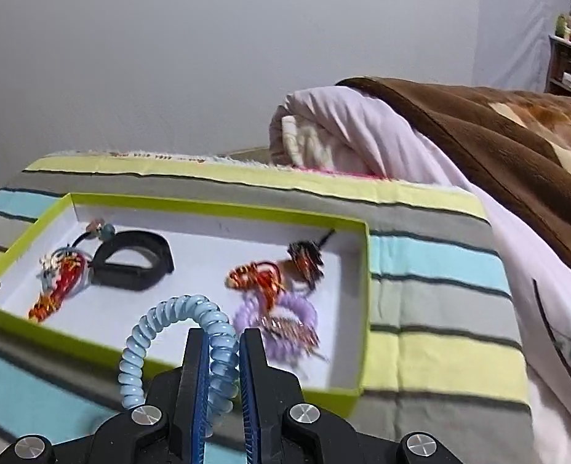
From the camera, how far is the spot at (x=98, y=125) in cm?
~116.6 centimetres

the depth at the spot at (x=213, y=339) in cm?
~12.0 centimetres

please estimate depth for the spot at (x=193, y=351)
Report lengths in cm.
~9.9 centimetres

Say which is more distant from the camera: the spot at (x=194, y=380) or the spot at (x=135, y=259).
the spot at (x=135, y=259)

